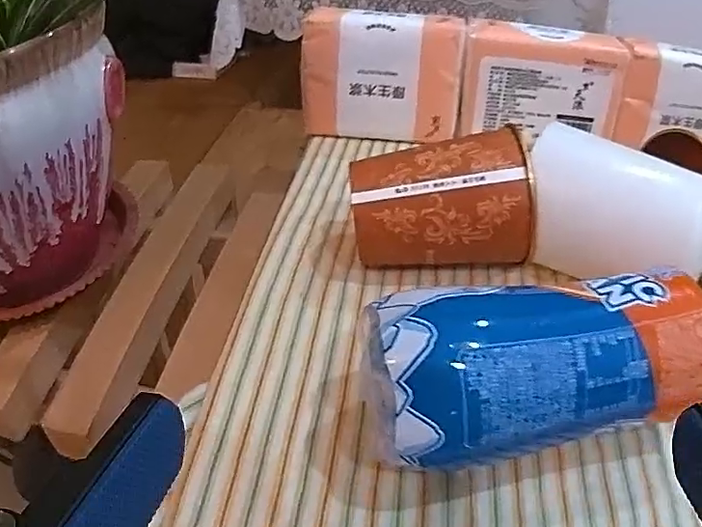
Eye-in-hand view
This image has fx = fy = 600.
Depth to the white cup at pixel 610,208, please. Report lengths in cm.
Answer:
approximately 27 cm
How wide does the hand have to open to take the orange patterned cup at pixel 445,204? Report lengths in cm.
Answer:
approximately 6 cm
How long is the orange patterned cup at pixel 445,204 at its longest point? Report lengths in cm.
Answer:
approximately 8 cm
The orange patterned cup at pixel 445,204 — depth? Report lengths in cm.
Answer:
approximately 28 cm
